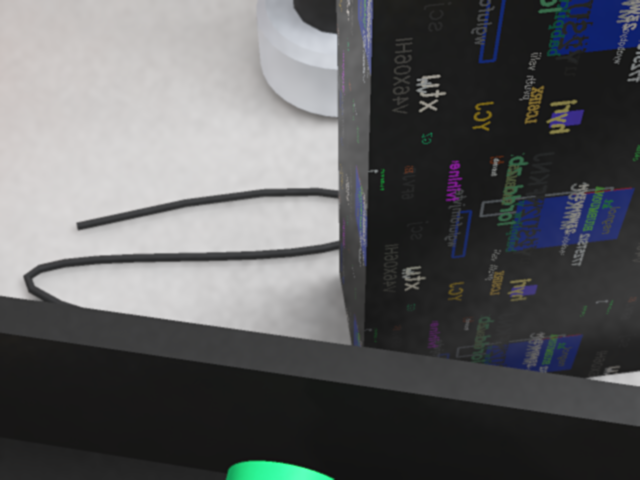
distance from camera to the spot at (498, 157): 9.9 inches
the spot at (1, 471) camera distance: 13.1 inches
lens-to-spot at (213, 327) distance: 11.1 inches
